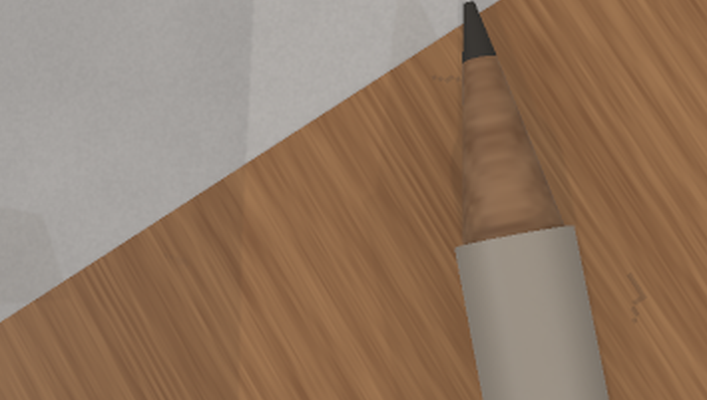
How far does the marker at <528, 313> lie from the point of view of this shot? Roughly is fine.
16 cm from the camera.
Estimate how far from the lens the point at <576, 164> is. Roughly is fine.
Its depth is about 17 cm.
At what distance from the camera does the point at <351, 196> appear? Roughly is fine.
18 cm.
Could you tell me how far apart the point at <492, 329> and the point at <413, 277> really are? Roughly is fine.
Around 2 cm.
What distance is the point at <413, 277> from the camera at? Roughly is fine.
Looks like 18 cm.
